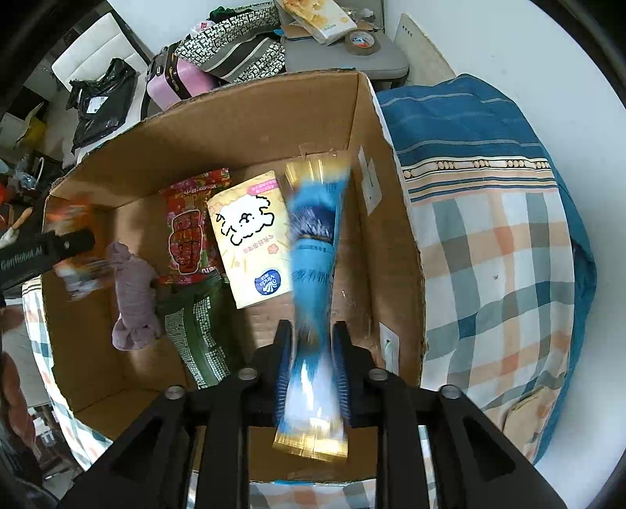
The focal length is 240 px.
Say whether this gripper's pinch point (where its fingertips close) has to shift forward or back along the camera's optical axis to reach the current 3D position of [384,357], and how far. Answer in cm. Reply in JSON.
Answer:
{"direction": "forward", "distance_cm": 3.9}

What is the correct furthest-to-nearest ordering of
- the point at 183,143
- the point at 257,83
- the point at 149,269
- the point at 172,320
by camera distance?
the point at 149,269 > the point at 172,320 > the point at 183,143 > the point at 257,83

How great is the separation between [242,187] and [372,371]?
0.146 meters

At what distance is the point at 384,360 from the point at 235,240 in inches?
5.49

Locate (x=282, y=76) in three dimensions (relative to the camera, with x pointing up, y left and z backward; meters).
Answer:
(0.113, 0.017, -0.111)

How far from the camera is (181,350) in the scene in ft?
0.548

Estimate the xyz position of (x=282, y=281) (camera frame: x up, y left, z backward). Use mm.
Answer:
(-10, 19, -160)

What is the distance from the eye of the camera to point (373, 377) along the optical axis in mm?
75

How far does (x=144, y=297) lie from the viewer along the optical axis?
19.4 cm

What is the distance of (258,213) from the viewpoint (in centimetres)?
16.1

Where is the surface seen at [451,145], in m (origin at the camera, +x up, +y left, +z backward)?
(0.120, -0.140, -0.190)

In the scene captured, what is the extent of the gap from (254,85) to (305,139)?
0.248 feet

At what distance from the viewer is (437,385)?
19.5 cm

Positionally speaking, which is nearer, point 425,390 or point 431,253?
point 425,390

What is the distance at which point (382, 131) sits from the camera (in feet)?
0.348

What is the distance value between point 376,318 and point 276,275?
88mm

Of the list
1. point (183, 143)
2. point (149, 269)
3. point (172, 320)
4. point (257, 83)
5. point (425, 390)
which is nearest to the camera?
point (425, 390)

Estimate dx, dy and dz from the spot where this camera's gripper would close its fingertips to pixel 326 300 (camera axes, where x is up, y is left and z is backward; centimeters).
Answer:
(2.0, -0.6, 1.5)

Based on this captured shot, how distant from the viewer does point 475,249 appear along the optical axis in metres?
0.186

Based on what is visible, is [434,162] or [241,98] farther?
[434,162]

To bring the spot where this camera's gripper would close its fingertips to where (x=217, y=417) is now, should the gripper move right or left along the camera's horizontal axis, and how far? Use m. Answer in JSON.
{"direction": "left", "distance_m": 0.028}

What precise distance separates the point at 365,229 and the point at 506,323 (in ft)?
0.613

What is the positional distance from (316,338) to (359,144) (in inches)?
5.33

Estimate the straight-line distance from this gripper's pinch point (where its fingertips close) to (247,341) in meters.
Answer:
0.102

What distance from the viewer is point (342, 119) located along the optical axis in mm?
158

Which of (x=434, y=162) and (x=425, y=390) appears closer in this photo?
(x=425, y=390)

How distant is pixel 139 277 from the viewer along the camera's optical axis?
0.191 meters
